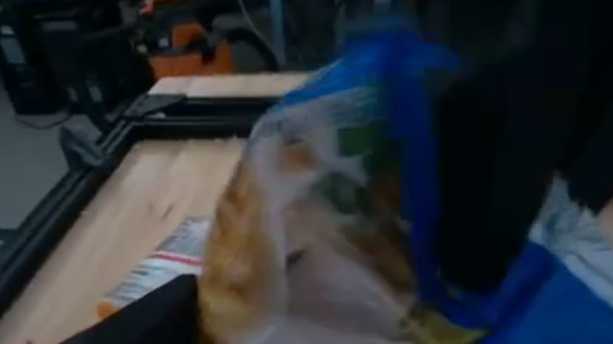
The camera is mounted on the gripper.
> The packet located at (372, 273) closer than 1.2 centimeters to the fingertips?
No.
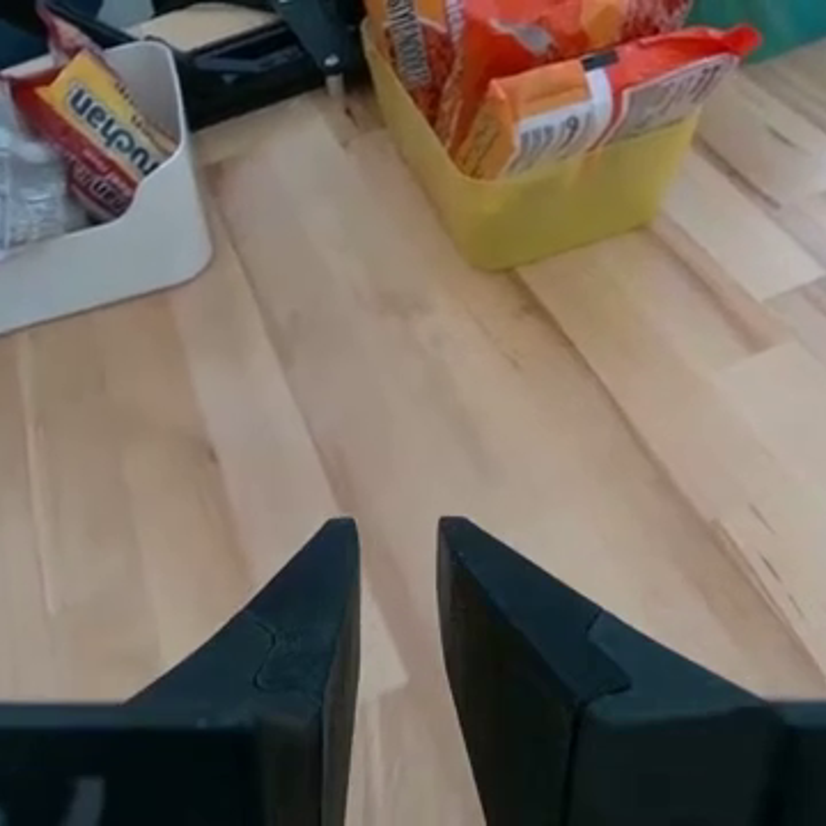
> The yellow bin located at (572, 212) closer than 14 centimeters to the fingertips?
No.
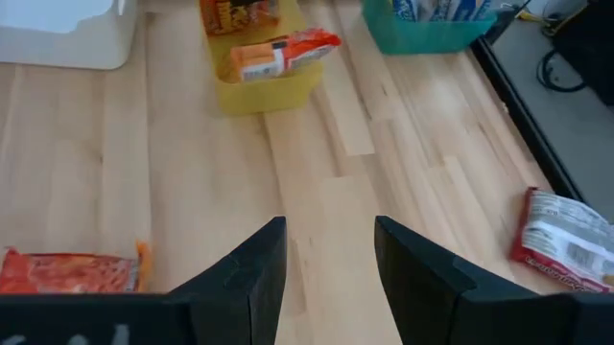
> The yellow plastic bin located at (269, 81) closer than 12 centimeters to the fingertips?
No.
